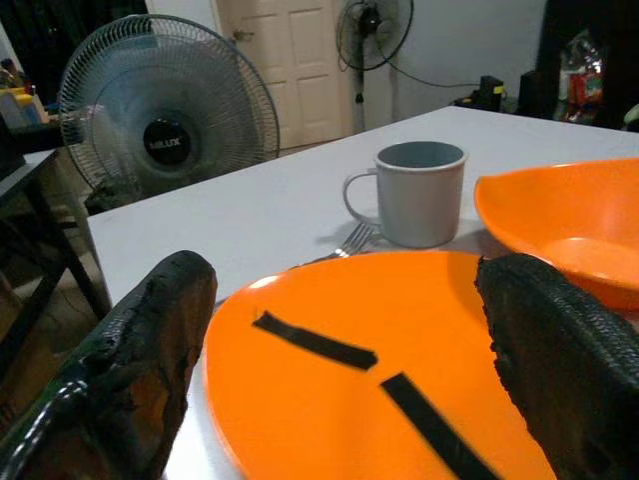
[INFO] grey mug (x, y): [419, 191]
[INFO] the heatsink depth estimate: no heatsink in this image
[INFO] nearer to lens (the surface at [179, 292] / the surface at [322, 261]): the surface at [179, 292]
